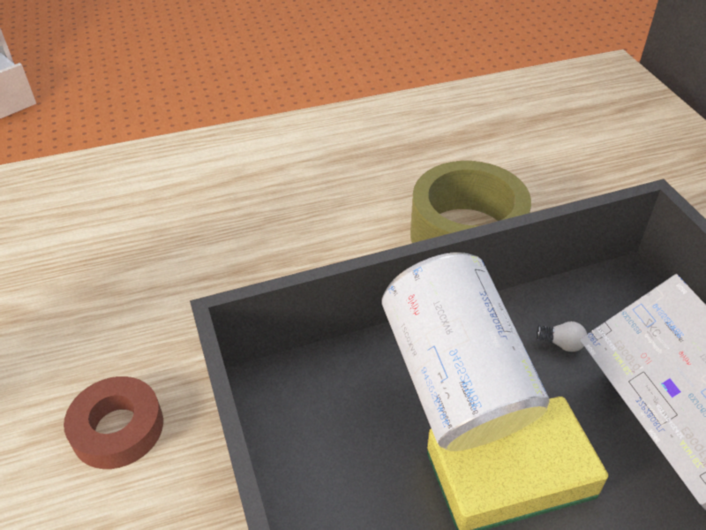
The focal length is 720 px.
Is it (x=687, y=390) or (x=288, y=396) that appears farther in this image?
(x=288, y=396)

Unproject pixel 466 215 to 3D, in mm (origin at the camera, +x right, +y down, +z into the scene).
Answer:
(108, -47, 687)

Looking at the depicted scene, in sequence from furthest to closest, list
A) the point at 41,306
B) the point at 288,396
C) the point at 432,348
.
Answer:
the point at 41,306 > the point at 288,396 > the point at 432,348

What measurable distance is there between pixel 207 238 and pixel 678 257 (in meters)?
0.410

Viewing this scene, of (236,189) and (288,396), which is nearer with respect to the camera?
(288,396)

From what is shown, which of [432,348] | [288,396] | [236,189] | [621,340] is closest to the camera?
[432,348]

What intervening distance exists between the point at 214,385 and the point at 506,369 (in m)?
0.184

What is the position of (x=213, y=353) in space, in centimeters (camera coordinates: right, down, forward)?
(-9.3, 5.9, 48.1)

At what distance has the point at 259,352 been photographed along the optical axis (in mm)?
563

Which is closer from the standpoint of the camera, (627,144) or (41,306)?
(41,306)

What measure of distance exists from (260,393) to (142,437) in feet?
0.299

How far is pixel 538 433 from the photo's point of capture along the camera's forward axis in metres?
0.483

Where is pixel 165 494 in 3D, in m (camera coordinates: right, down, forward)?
(-0.128, 0.156, 0.491)

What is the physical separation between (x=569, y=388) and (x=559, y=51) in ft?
6.866

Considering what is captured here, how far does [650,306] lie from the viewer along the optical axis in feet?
1.605

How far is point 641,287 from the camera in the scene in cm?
61.5

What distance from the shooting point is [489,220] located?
26.84 inches

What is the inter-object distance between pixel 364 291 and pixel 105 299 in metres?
0.230

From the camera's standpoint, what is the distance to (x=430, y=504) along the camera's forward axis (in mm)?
480

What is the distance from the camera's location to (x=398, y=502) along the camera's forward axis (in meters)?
0.482

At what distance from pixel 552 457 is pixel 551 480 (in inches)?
0.65

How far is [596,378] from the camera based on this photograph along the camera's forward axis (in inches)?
21.66

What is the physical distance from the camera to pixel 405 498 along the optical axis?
484 mm
